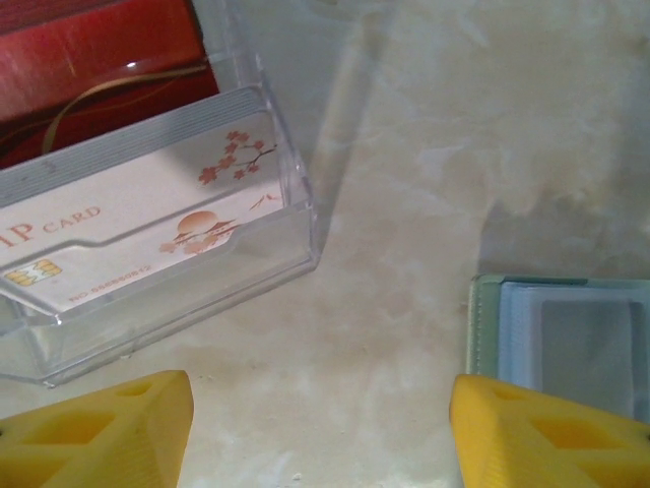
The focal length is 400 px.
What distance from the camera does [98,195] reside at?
9.7 cm

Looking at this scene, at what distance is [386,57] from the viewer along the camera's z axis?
169mm

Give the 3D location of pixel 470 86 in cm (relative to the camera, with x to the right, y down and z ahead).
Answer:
(6.7, -7.0, 17.4)

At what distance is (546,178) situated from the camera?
17.6cm

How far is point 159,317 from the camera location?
14.3 cm

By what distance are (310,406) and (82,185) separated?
107 millimetres

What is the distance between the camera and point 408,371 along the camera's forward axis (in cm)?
15.7

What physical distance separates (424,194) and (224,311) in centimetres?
9.2

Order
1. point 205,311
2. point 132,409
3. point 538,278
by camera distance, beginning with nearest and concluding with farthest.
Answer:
point 132,409
point 205,311
point 538,278

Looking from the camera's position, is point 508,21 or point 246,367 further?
point 508,21

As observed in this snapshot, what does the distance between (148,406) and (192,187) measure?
0.059m

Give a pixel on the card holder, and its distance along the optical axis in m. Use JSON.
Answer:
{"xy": [554, 336], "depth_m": 0.154}

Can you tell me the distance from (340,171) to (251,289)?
58mm

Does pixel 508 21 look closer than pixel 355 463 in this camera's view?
No

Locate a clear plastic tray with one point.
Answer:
(173, 315)

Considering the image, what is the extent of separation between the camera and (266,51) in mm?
161

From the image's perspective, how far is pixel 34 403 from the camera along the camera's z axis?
5.30 inches

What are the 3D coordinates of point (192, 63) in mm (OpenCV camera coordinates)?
(-33, -49, 105)

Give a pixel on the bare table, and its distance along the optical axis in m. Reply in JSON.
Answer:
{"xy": [406, 183], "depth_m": 0.165}

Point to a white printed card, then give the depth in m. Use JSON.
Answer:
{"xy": [132, 244], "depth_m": 0.119}

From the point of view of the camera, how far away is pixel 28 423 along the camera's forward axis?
67 millimetres
